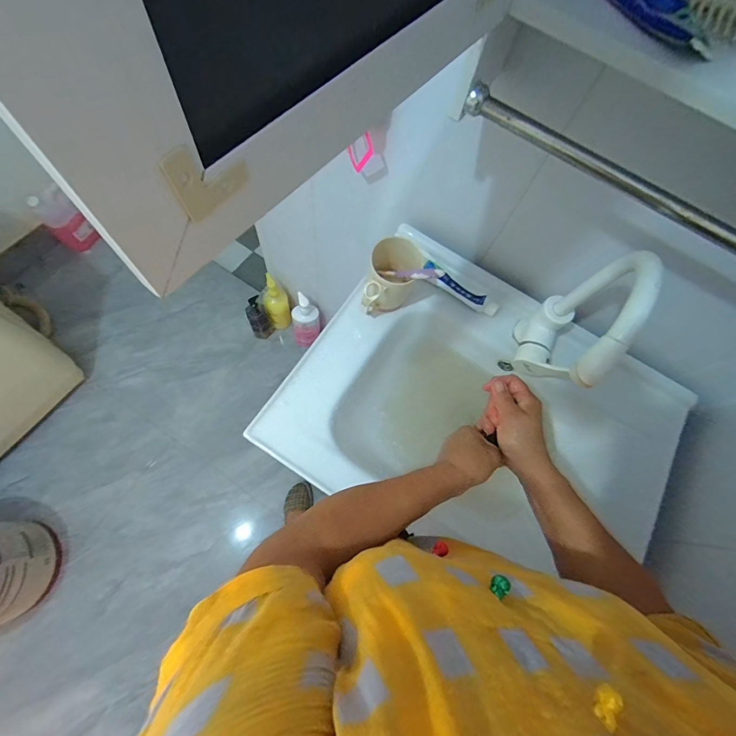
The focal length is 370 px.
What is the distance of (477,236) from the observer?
2.155 ft

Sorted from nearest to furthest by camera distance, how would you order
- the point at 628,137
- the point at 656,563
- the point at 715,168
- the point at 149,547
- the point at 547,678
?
the point at 547,678, the point at 715,168, the point at 628,137, the point at 656,563, the point at 149,547

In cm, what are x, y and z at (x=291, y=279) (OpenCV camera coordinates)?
(-25.8, -29.8, 124.2)

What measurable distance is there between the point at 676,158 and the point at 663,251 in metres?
0.18

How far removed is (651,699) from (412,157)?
0.68 metres

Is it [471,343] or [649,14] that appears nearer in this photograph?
[649,14]

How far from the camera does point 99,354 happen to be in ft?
4.34

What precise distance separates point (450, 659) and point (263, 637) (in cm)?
9.5

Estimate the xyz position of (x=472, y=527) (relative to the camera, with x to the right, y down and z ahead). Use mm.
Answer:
(168, 257, 594)

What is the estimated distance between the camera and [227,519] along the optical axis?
3.877ft

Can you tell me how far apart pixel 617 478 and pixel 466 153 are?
1.892ft

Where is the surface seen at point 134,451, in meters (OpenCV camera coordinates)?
(-0.789, 0.281, 1.246)

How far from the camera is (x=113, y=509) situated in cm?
117.8

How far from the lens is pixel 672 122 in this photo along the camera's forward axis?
1.079ft

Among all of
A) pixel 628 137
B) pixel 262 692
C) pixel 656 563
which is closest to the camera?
pixel 262 692

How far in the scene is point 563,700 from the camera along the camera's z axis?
182 millimetres

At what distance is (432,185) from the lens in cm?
63.6

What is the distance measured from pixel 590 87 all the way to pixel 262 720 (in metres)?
0.57

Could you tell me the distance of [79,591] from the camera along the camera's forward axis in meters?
1.08

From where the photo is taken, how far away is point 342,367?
0.61m

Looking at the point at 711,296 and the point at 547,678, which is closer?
the point at 547,678

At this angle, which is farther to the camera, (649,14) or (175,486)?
(175,486)

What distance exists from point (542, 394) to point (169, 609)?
119.4cm
